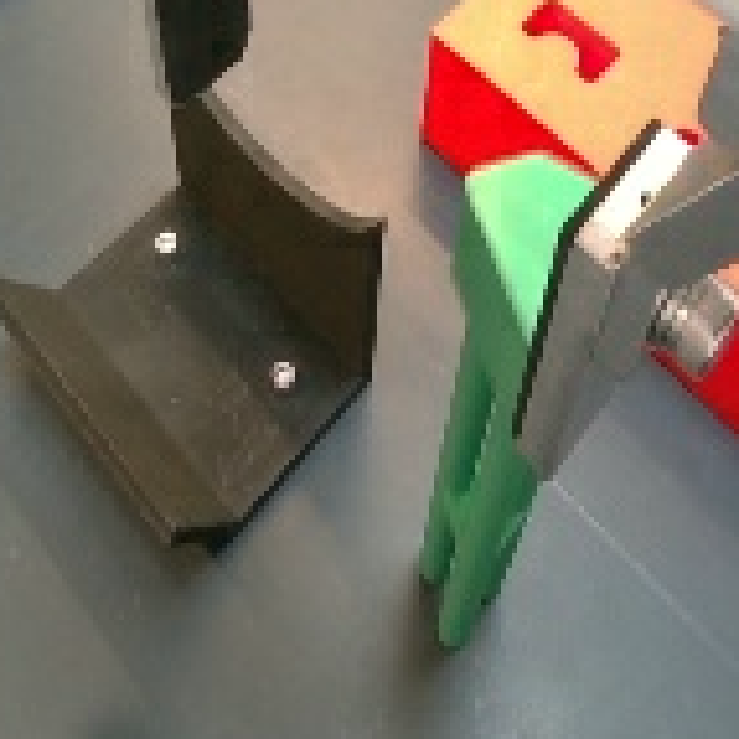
Tell me how far into the scene the spot at column 12, row 198 sits, measured from the camera. Use a full sentence.
The camera's distance to the spot at column 12, row 198 comes out to 37.6cm.
Which is nearest the camera out of the spot at column 312, row 64 and the spot at column 297, row 565? Answer in a sentence.
Of the spot at column 312, row 64 and the spot at column 297, row 565, nearest the camera position is the spot at column 297, row 565.
distance camera the spot at column 49, row 229
Use a full sentence.
The camera's distance to the spot at column 49, row 229 comes out to 36.9cm.
How much distance separates the camera from the spot at column 121, row 126? Answer in a sentence.
The z-distance from the camera to the spot at column 121, row 126 is 40.1cm.
depth from camera for the spot at column 421, row 85
Answer in a sentence.
Measured from the camera, the spot at column 421, row 85 is 42.8cm away.
Range to the spot at column 684, row 410? Answer in a sentence.
The estimated depth of the spot at column 684, row 410 from the camera is 34.8cm.
